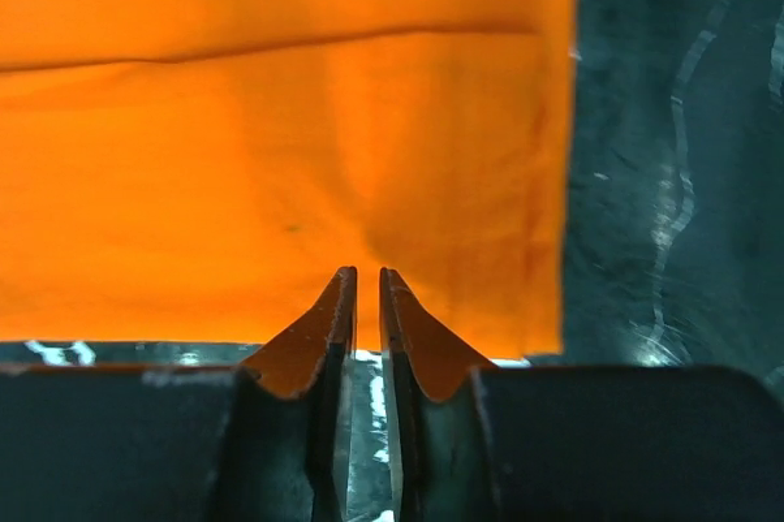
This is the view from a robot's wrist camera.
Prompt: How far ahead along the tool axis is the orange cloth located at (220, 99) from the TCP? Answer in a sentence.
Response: The approach-axis offset between the TCP and the orange cloth is 4.3 centimeters.

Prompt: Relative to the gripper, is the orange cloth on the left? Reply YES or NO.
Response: YES

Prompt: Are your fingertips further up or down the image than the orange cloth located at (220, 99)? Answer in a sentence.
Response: In the image, the fingertips appear further down.

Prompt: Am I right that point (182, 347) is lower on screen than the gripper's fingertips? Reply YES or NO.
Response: YES.

